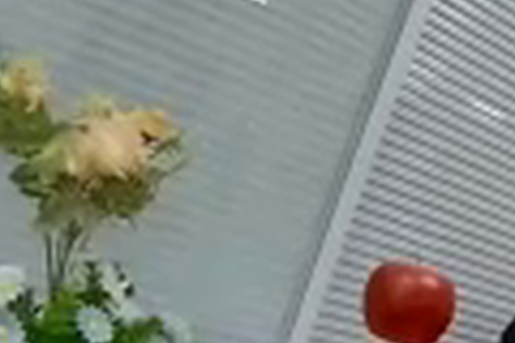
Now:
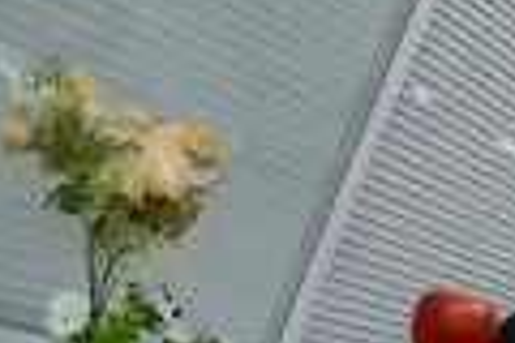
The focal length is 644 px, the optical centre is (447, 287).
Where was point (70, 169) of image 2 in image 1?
[20, 150]
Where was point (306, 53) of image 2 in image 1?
[305, 48]
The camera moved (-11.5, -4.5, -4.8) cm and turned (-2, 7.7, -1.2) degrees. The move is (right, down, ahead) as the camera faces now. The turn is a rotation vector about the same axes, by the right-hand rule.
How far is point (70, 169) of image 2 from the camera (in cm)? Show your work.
Same point in image 1: (20, 150)
Lens distortion: too large to triangulate
Depth ≈ 47.1 cm
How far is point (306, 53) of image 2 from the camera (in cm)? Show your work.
Same point in image 1: (305, 48)
Lens distortion: too large to triangulate
Depth ≈ 91.9 cm
